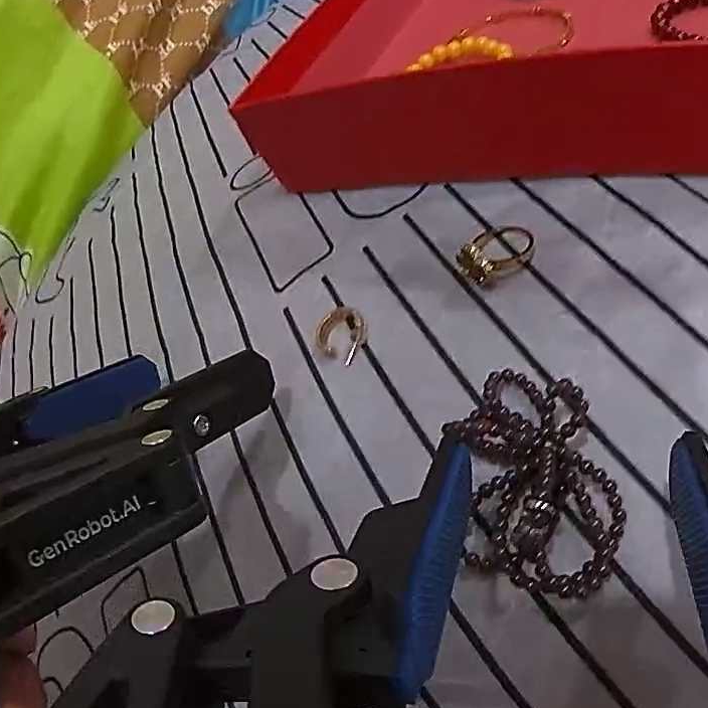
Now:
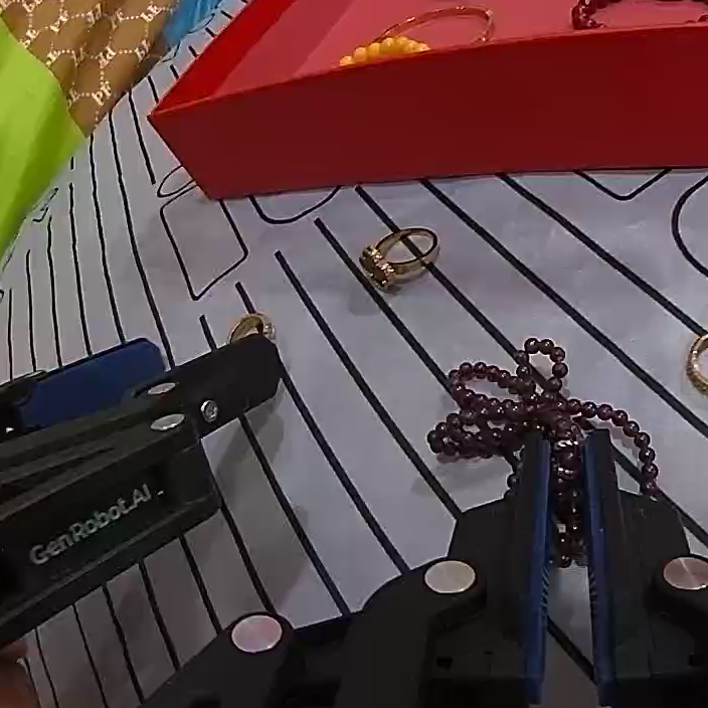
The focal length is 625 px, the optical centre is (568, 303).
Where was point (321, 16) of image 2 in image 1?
[394, 13]
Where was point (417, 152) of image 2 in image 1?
[504, 152]
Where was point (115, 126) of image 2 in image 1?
[178, 117]
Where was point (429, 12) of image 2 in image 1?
[505, 13]
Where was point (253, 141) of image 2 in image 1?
[341, 136]
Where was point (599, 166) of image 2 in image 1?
[689, 171]
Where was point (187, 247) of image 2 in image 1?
[266, 240]
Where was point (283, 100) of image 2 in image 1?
[376, 96]
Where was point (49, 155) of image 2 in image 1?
[110, 145]
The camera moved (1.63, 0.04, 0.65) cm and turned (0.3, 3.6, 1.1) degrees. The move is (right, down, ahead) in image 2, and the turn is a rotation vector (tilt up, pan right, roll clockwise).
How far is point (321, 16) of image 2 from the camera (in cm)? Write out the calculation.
In image 1: (394, 13)
Lens distortion: too large to triangulate
Estimated depth: about 29.0 cm
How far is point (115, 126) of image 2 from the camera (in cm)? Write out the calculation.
In image 1: (178, 117)
Lens distortion: too large to triangulate
Estimated depth: about 31.3 cm
